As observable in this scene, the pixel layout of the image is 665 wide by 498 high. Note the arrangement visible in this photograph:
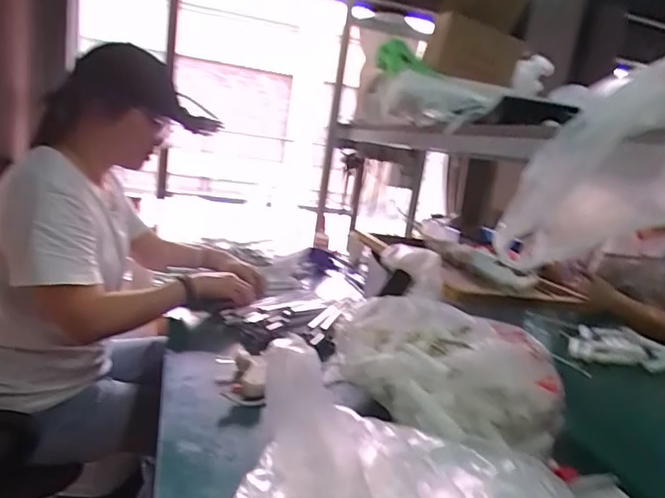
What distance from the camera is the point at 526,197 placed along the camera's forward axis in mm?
509

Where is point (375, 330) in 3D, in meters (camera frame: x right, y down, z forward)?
(0.068, 0.130, 0.783)

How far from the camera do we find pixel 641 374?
98.4 cm

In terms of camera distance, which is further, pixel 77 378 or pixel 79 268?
pixel 77 378

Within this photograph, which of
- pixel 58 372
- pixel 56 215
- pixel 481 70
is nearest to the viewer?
pixel 56 215

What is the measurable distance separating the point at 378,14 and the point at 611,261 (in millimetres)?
929

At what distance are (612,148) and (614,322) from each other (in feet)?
2.67

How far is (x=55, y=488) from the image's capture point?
941 millimetres

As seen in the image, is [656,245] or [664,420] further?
[656,245]

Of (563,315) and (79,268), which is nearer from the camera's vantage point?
(79,268)

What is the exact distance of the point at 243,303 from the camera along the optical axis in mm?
1041

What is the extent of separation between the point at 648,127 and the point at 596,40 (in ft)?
3.05

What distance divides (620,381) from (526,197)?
26.06 inches

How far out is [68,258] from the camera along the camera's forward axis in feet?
2.80

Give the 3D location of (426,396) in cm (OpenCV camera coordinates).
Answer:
(11.8, 18.6, 61.9)

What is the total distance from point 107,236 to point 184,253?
0.835ft

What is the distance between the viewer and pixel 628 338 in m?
1.10

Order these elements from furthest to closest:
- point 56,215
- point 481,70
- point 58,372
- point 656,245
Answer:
1. point 656,245
2. point 481,70
3. point 58,372
4. point 56,215

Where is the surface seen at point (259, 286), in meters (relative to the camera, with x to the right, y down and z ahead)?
(-0.174, 0.090, 1.185)

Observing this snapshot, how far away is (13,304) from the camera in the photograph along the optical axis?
0.92m

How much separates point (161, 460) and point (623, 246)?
1.28m

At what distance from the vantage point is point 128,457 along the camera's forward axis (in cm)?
164.8

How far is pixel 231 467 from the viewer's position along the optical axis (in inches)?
21.76
